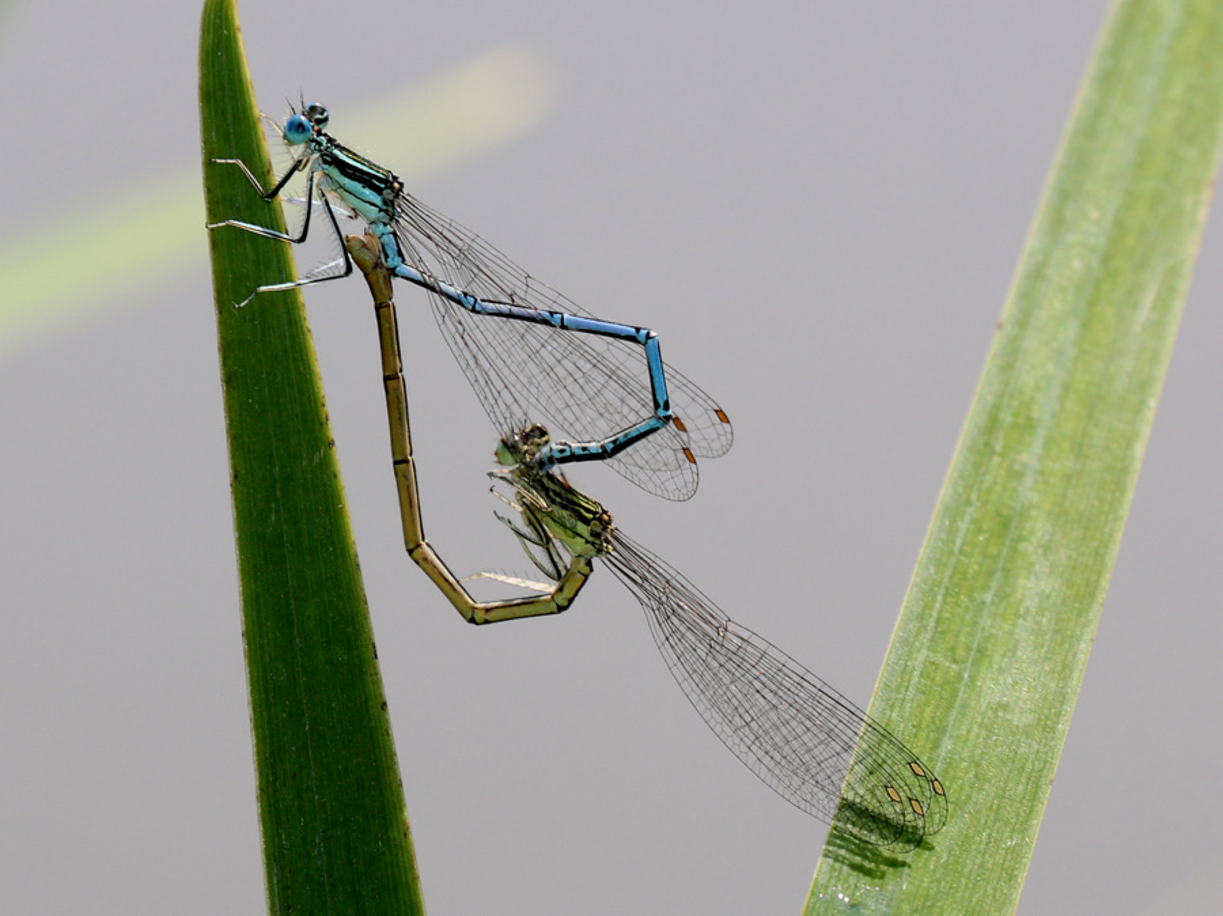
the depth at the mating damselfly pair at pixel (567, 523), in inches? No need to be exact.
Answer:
The depth is 3 in.
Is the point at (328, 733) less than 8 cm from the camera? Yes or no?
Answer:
Yes
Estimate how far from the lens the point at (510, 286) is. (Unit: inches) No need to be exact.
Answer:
I'd say 3 in.
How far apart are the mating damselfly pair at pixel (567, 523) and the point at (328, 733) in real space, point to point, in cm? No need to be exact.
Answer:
They're about 2 cm apart.
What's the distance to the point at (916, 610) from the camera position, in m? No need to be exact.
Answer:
That's 0.05 m.
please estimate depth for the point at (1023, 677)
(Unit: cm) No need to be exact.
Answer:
5 cm from the camera.
